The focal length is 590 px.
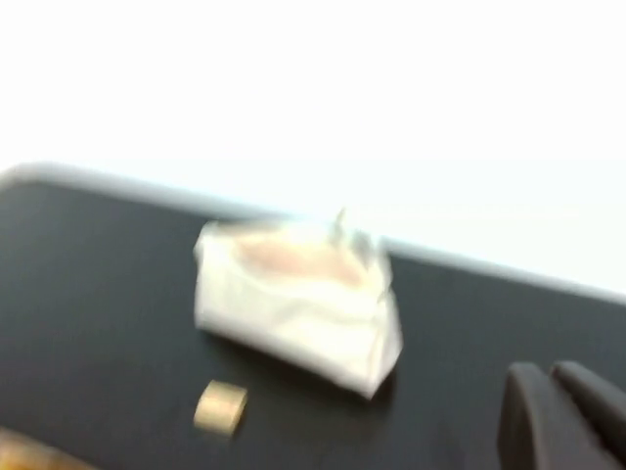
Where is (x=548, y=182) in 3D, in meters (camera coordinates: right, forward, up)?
(0.255, 0.621, 0.062)

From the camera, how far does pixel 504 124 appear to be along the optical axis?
0.606 meters

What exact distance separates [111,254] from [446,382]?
357 mm

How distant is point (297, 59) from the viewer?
64.1 centimetres

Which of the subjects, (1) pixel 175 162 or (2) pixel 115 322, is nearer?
(2) pixel 115 322

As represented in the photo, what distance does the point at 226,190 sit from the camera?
75.8 cm

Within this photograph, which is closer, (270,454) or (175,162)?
(270,454)

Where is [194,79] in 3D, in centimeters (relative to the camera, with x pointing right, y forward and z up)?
(-13.0, 69.6, 19.1)

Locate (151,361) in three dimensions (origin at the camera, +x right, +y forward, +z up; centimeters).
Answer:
(-13.1, 50.3, -10.2)

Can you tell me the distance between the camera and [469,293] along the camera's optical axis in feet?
1.990

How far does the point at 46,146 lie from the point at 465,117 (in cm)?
56.0

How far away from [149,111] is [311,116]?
0.705 ft

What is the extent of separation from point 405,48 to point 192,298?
32.8 centimetres

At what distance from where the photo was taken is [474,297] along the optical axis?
0.603 metres

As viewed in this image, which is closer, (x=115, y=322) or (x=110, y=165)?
(x=115, y=322)

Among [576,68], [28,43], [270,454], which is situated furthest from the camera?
[28,43]

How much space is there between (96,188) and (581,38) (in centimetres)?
55.8

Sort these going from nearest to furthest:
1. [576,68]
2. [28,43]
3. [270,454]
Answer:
[270,454]
[576,68]
[28,43]

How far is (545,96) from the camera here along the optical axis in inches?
22.83

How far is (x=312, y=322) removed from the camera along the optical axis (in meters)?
0.516

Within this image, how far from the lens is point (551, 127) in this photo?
59.3 centimetres

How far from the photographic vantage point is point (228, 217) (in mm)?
683

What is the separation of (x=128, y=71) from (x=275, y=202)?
23.7 cm
